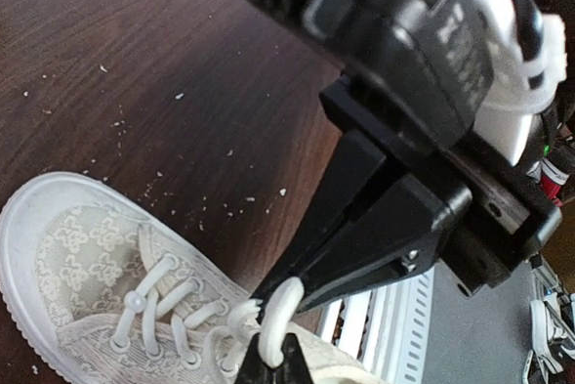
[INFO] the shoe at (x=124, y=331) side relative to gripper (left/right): left
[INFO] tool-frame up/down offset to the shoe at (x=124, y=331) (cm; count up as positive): -2.0
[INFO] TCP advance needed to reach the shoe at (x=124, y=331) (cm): 1.7
